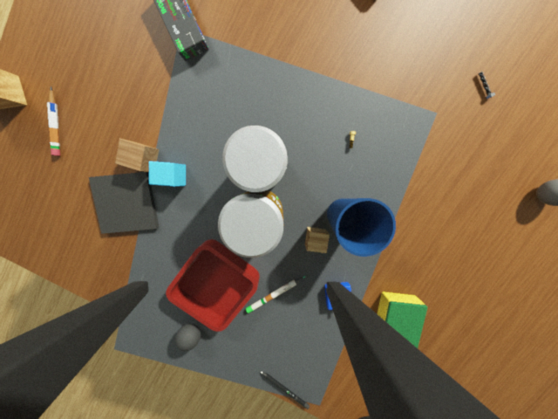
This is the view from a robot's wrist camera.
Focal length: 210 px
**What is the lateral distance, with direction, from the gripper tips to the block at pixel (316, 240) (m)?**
0.084 m to the right

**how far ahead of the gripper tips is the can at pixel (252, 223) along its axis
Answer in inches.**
4.5 in

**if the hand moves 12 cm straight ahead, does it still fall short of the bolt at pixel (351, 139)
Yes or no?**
Yes

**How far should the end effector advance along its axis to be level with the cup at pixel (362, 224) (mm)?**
189 mm

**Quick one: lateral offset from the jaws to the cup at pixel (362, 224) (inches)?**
5.9 in to the right

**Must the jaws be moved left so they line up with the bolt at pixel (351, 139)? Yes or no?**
No

